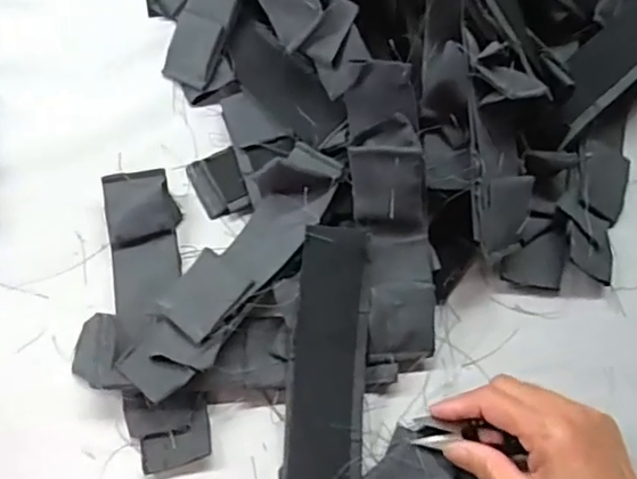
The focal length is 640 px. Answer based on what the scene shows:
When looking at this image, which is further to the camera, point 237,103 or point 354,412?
point 237,103

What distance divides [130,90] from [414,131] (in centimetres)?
24.0

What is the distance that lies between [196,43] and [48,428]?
292 mm

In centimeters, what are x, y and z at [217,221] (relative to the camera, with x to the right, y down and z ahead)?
(-7.5, -1.4, 47.0)

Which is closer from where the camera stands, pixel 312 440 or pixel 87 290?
pixel 312 440

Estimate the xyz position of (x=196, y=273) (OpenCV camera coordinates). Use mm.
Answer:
(-80, 21, 419)

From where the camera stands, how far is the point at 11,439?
0.42 m

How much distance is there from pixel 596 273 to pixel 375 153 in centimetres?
18.0

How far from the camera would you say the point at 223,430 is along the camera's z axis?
1.396ft

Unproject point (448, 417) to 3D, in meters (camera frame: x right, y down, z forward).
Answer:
(0.081, 0.111, 0.408)

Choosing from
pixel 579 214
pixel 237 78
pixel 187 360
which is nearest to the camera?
pixel 187 360

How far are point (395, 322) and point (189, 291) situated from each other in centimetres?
13.4

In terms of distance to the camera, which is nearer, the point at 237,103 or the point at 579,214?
the point at 579,214

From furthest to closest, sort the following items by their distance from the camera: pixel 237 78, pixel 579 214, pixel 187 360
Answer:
pixel 237 78 → pixel 579 214 → pixel 187 360

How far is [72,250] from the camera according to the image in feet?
1.50

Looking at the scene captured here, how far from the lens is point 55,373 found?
0.43 meters

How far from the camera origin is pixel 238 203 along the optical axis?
1.520 feet

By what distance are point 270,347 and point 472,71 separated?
0.714 feet

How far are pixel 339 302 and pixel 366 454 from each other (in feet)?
0.33

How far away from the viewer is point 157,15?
519 millimetres

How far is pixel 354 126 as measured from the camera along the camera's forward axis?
1.332 feet

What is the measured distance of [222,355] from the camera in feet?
1.40

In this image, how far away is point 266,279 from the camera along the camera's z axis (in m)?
0.41
